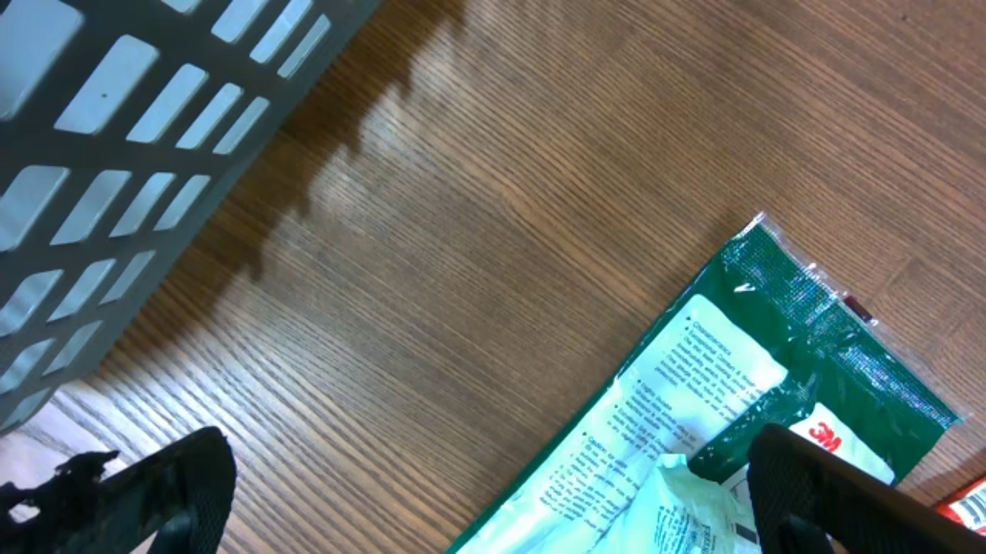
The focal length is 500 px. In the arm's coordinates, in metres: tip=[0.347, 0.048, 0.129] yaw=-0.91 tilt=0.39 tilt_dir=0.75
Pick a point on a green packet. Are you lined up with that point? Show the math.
Green packet: pixel (758, 354)
Spot straight below the gripper: (505, 330)
Offset right in the picture ≈ 0.112 m
Offset up in the picture ≈ -0.007 m
Picture right, in the arm's axes = (cos(yaw), sin(yaw)) = (cos(-0.91), sin(-0.91)) = (0.614, -0.790)
Picture up, in the arm's axes = (-sin(yaw), cos(yaw)) = (0.790, 0.614)
Move = offset right × picture right + offset up × picture up = 0.112 × (0.614, -0.790) + (-0.007) × (0.790, 0.614) = (0.063, -0.093) m
Target = tip + move = (0.347, 0.048) + (0.063, -0.093) = (0.410, -0.045) m
Length of the move = √(0.063² + (-0.093)²) = 0.112 m
Lined up (within 0.02 m)? 0.112 ≥ 0.02, so no
